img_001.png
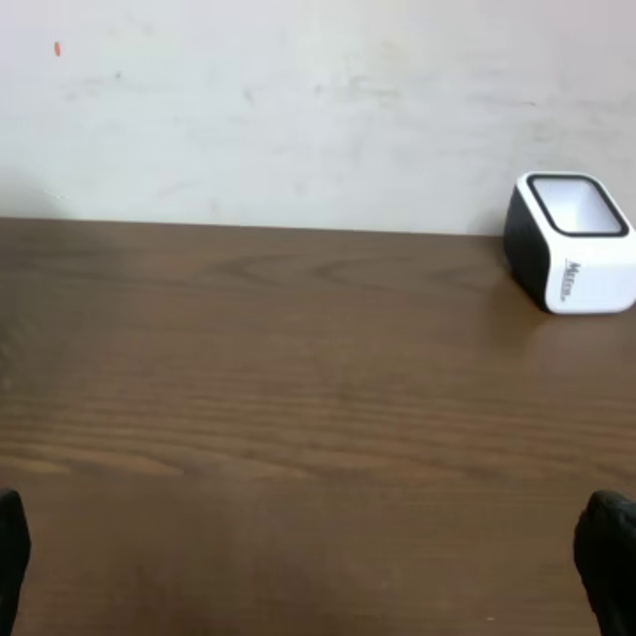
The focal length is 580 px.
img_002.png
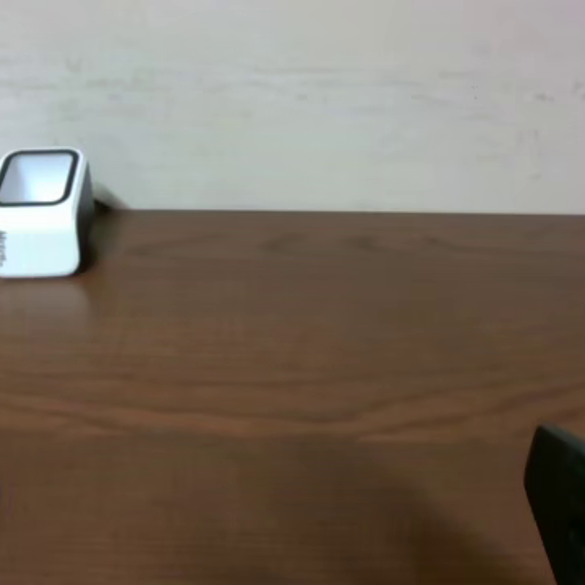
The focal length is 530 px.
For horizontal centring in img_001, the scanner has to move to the left.
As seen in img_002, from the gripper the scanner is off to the left.
